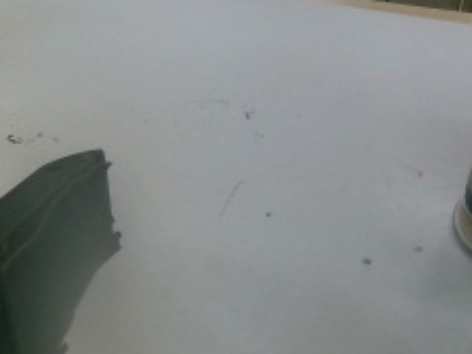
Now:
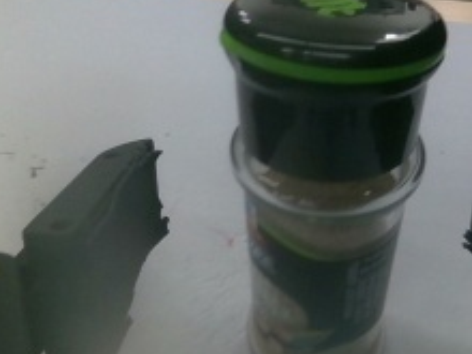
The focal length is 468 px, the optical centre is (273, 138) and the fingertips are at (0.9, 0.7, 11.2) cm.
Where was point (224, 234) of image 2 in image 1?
[414, 169]
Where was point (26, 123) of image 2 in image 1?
[231, 83]
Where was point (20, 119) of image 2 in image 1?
[225, 80]
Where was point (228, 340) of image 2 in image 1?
[434, 232]
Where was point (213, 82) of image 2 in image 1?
[371, 66]
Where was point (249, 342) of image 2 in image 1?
[455, 232]
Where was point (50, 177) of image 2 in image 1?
[261, 119]
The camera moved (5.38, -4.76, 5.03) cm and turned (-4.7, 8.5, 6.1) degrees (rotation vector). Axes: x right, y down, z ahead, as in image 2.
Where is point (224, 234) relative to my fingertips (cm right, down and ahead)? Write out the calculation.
Match in image 1: (414, 169)
Lens distortion: small
Without the rotation = (414, 169) rotated by (4.7, -8.5, -6.1) degrees = (341, 119)
Parallax in x = 341 - 224 = 117 px
Pixels from centre = 341 - 273 = 68 px
Depth = (focal length * move right - pixels from centre * move ahead) / parallax = (468 * 5.38 - 68 * 5.03) / 117 = (2517.84 - 342.04) / 117 = 2175.8 / 117 = 18.6 cm
Right of the camera = (x - centre x) * depth / focal length = (224 - 273) * 18.6 / 468 = -1.9 cm
Down from the camera = (y - centre y) * depth / focal length = (234 - 138) * 18.6 / 468 = 3.8 cm
From the fingertips = (right, down, depth) - fingertips = (-1.9, 3.8, 18.6) - (0.9, 0.7, 11.2) = (-2.8, 3.1, 7.4) cm
Between the fingers? no
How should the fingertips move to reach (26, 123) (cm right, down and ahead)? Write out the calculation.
Match in image 1: (231, 83)
Lens distortion: small
Without the rotation = (231, 83) rotated by (4.7, -8.5, -6.1) degrees = (151, 50)
Parallax in x = 151 - 26 = 125 px
Pixels from centre = 151 - 273 = -122 px
Depth = (focal length * move right - pixels from centre * move ahead) / parallax = (468 * 5.38 - (-122) * 5.03) / 125 = (2517.84 - (-613.66)) / 125 = 3131.5 / 125 = 25.1 cm
Right of the camera = (x - centre x) * depth / focal length = (26 - 273) * 25.1 / 468 = -13.2 cm
Down from the camera = (y - centre y) * depth / focal length = (123 - 138) * 25.1 / 468 = -0.8 cm
From the fingertips = (right, down, depth) - fingertips = (-13.2, -0.8, 25.1) - (0.9, 0.7, 11.2) = (-14.1, -1.5, 13.9) cm
Between the fingers? no
